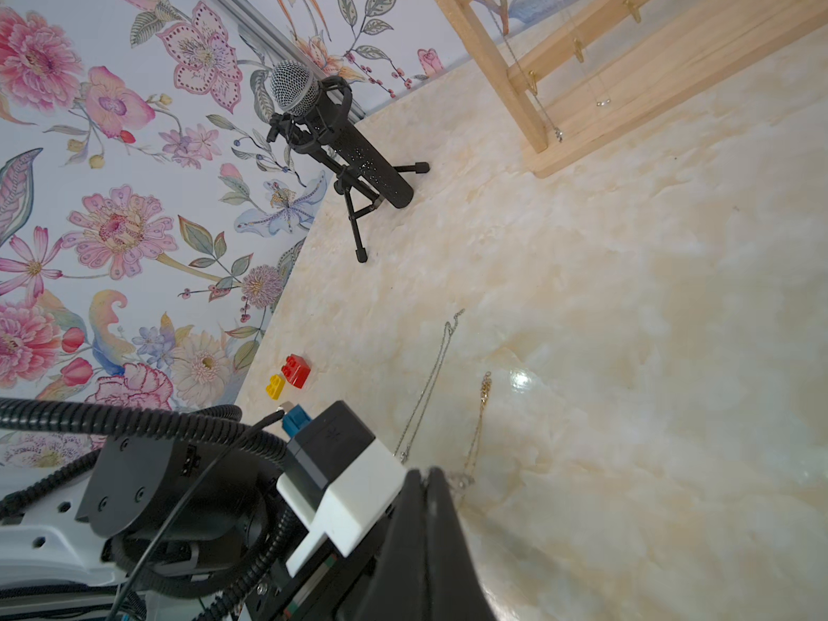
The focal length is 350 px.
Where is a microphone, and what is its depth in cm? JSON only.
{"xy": [300, 92], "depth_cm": 37.9}
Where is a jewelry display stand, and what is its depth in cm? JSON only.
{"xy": [743, 22], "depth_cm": 27.7}
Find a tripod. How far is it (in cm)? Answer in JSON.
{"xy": [367, 169], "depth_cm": 48.3}
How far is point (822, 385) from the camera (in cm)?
18.8
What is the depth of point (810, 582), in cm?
16.8
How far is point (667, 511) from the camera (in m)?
0.211
